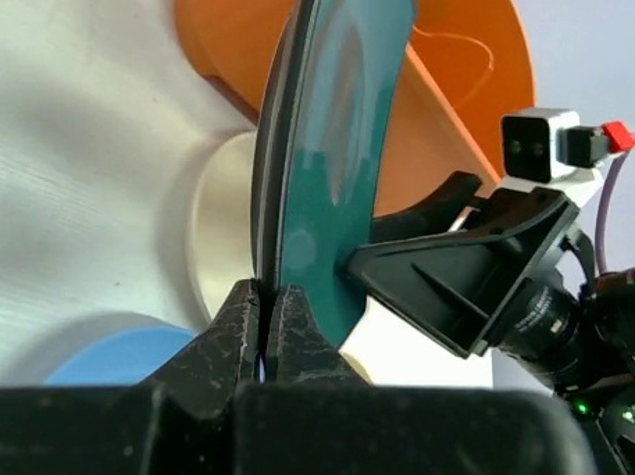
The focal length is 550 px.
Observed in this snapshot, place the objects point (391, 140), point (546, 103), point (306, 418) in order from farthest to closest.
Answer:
point (546, 103), point (391, 140), point (306, 418)

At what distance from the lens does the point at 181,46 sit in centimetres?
41.7

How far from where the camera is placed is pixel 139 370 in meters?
0.336

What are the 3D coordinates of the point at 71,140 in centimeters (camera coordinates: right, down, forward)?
(-15.2, -5.9, 32.8)

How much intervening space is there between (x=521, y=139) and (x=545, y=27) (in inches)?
20.54

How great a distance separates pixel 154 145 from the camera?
38.1 centimetres

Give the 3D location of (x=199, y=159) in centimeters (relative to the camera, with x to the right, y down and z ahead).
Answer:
(-9.1, -6.0, 41.4)

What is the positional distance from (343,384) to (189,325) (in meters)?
0.320

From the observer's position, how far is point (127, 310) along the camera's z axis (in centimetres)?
34.1

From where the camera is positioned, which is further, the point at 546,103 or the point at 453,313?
the point at 546,103

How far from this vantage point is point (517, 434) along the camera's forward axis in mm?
33

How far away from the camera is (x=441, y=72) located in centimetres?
68.4

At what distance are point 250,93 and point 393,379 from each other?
0.348m

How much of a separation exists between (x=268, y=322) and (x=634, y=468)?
0.302 m

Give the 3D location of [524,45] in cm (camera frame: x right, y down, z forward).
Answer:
(24.0, -22.3, 63.8)

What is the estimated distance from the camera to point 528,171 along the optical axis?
335mm

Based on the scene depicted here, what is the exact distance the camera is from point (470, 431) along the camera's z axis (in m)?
0.033

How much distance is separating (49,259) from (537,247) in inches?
10.42

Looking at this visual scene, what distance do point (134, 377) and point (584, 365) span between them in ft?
0.885

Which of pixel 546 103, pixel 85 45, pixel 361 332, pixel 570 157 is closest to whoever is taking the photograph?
pixel 570 157

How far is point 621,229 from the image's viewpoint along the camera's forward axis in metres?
0.870

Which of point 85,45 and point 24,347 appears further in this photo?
point 85,45

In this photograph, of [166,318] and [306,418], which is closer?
[306,418]
